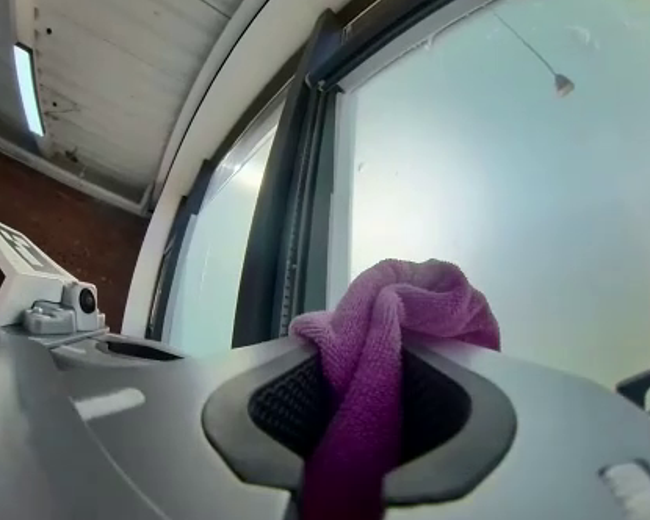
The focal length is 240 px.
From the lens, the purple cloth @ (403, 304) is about 9 cm away.
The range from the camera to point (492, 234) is 24 cm.
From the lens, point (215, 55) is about 114 cm away.
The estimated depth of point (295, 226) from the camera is 42 cm.
